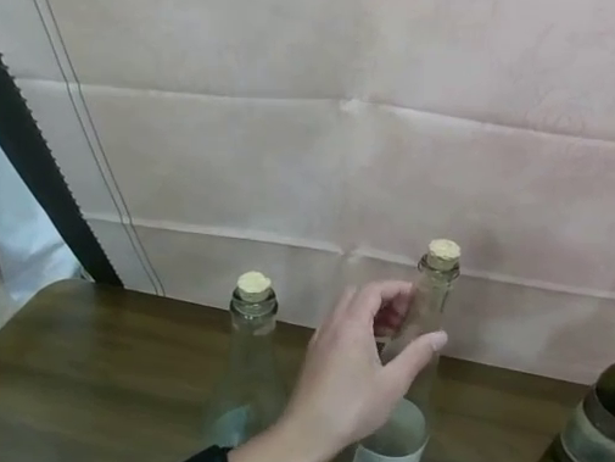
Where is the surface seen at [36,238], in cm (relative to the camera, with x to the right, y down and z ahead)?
(-33.7, 1.3, 73.5)

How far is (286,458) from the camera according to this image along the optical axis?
13.60 inches

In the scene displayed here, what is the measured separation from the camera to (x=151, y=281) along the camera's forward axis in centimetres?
76.9

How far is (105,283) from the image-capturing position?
815mm

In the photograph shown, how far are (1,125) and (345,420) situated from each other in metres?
0.459

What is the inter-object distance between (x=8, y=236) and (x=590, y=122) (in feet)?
2.061

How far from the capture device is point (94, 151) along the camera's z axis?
1.934ft

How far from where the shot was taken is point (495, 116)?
0.482 m

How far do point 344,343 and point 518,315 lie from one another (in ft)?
1.150

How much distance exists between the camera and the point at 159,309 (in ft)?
2.617

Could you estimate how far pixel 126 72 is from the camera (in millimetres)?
515

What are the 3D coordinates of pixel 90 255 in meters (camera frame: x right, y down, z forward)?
(-0.277, 0.037, 0.750)

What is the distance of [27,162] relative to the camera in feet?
2.026

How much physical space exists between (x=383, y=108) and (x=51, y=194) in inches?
15.01

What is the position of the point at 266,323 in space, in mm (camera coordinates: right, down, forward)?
(-28, 70, 393)

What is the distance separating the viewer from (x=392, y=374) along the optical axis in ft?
1.223
